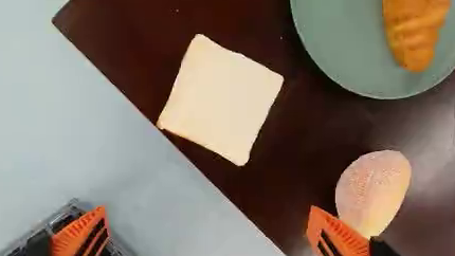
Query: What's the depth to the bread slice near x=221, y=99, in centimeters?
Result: 28.1 cm.
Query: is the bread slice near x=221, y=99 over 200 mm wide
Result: no
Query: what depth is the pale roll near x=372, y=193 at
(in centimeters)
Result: Somewhere near 27.8 cm.
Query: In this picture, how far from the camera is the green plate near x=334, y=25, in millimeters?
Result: Around 295 mm.
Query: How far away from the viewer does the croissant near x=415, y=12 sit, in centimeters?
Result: About 26.8 cm.
